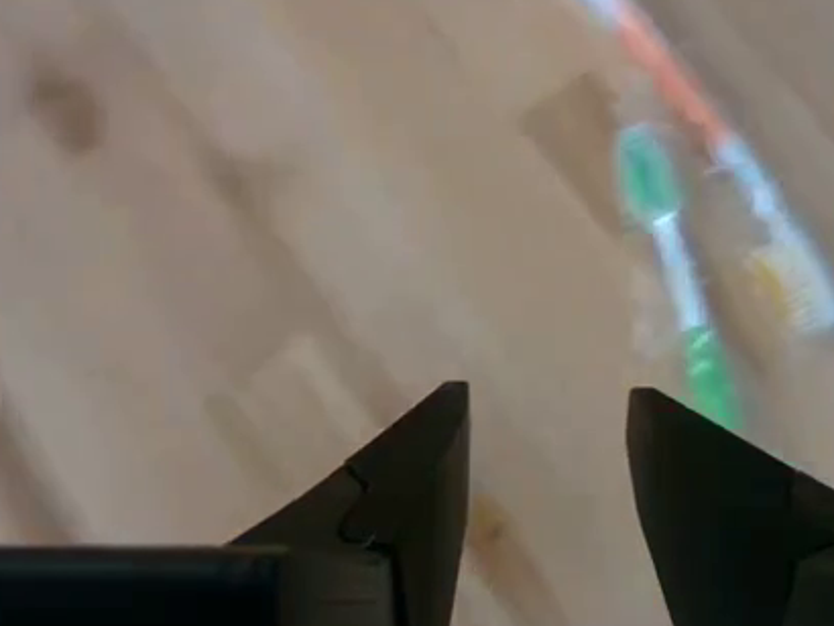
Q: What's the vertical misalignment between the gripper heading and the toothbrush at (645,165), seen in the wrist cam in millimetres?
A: up by 26
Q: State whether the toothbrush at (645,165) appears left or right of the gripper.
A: right
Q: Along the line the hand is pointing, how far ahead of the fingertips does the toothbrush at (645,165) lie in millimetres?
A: 129
